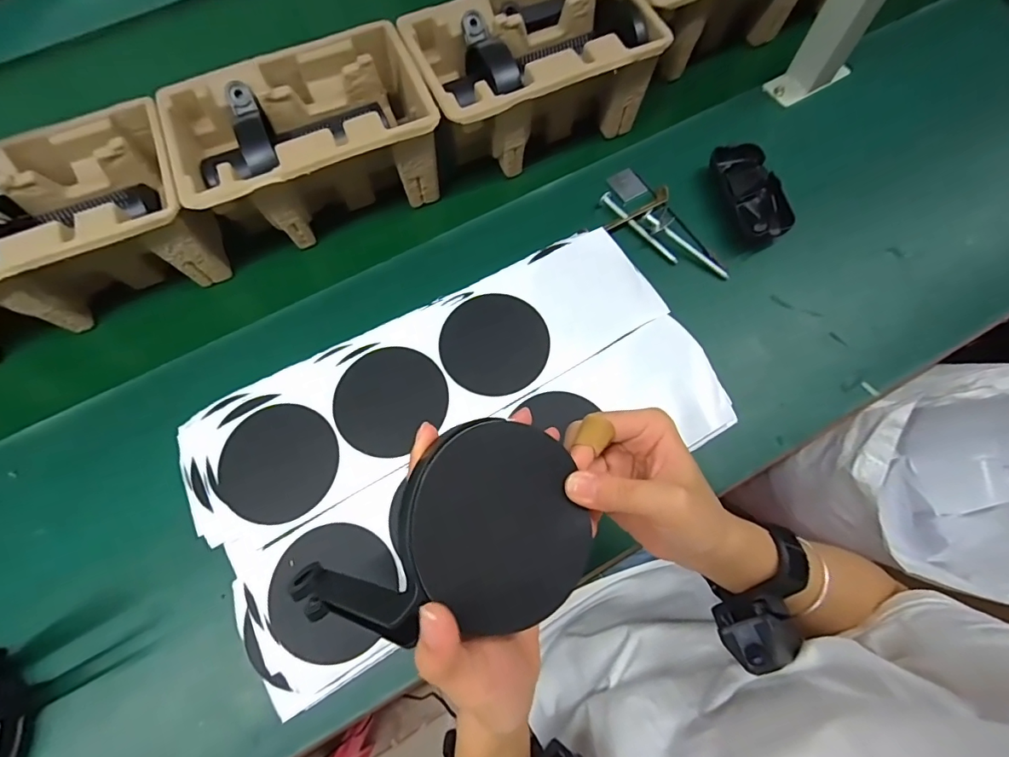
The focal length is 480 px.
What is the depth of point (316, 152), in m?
0.420
